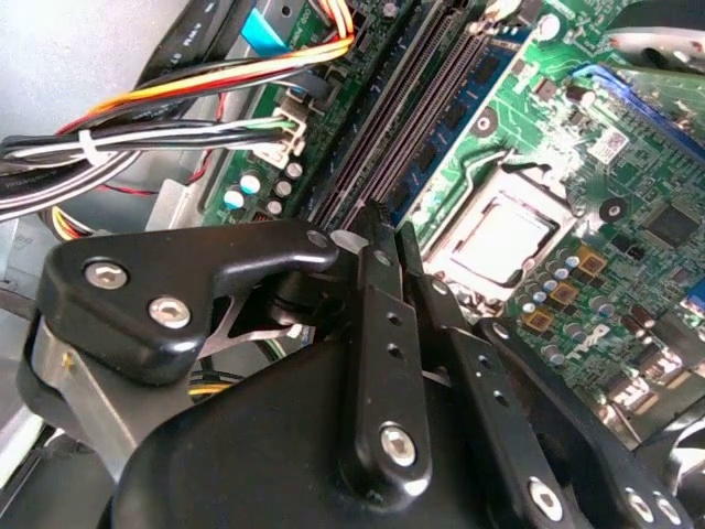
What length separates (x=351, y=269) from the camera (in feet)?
0.409

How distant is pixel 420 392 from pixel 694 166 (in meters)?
0.182

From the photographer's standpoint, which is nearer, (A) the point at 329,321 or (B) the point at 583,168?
(A) the point at 329,321

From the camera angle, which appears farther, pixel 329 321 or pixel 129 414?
pixel 329 321

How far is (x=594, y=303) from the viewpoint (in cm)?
21.6

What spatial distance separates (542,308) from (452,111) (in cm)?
11.2

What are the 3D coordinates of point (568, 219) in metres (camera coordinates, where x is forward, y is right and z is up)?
(0.189, 0.095, 0.018)

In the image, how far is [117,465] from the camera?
0.066 m

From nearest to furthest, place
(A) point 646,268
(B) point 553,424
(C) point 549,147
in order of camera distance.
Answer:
(B) point 553,424 → (C) point 549,147 → (A) point 646,268

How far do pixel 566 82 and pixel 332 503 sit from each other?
0.554ft

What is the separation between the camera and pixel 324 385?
0.264ft

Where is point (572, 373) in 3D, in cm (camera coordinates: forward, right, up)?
(24.1, 12.3, -6.2)

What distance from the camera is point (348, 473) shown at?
0.211 ft

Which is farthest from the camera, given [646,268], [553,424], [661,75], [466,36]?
[646,268]

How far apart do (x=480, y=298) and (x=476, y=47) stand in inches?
4.35

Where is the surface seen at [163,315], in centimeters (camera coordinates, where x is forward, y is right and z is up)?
(7.2, -3.1, -0.9)

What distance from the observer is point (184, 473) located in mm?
55

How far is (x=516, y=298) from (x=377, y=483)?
0.168m

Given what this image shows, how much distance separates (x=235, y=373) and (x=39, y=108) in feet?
0.510

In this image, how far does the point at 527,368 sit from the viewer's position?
0.109 metres

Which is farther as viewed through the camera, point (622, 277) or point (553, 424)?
point (622, 277)

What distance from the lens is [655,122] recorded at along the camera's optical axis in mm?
167

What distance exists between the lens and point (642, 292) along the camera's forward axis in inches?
8.46
